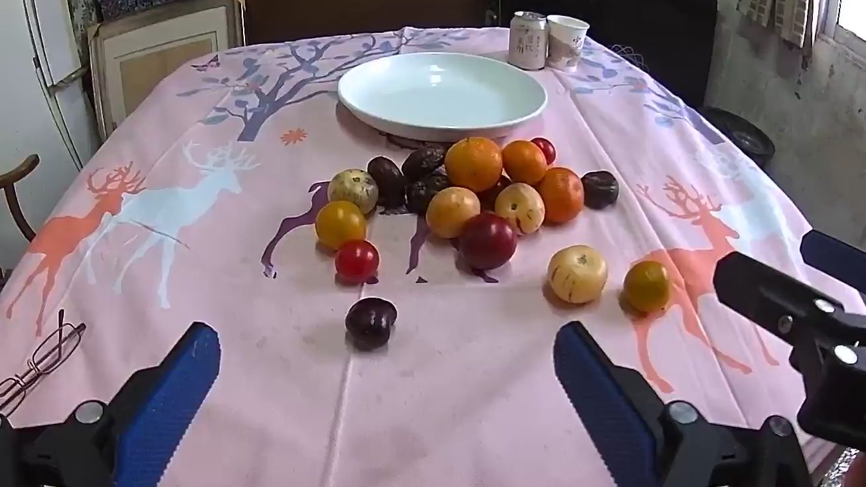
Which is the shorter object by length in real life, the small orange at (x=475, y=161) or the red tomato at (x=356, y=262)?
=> red tomato
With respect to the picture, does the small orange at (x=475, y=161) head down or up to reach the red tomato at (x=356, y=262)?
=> down
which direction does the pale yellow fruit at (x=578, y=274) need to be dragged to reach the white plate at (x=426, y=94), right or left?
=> left
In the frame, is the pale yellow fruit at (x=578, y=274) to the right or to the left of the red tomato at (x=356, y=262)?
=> right
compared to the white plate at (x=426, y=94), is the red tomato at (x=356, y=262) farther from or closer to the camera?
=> closer
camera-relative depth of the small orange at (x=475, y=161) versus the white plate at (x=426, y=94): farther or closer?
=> closer
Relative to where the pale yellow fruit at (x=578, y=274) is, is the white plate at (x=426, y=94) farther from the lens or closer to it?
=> farther
